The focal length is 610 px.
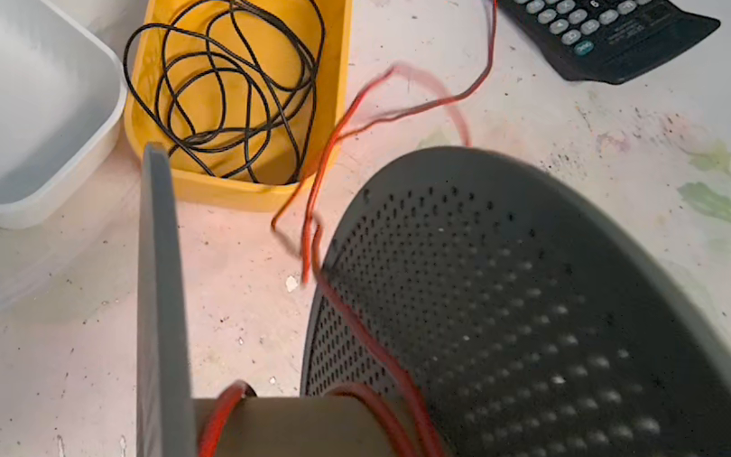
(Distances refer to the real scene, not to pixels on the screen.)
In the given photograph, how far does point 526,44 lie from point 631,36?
0.256ft

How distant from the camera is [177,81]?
518mm

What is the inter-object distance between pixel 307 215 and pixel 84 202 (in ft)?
0.609

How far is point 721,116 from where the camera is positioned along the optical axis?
0.664m

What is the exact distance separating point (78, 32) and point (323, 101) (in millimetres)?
211

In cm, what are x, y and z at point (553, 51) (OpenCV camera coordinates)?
(15.0, -14.5, 61.9)

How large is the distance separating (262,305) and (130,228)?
12.1cm

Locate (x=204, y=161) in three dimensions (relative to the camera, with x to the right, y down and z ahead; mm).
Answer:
(-137, -52, 500)

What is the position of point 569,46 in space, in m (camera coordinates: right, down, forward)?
(0.161, -0.148, 0.618)

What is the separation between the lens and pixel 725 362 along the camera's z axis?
0.324ft

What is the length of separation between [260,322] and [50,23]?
29.4 cm

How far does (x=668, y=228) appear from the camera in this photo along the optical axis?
60.6 cm

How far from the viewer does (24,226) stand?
43.8 centimetres

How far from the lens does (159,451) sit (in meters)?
0.073

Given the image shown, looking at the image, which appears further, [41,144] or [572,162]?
[572,162]

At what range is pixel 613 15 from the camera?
0.641 metres

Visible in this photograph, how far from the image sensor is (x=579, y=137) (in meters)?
0.617

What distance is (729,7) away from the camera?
28.23 inches

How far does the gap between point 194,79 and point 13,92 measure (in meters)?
0.164

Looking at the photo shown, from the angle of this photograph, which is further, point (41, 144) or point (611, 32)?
point (611, 32)
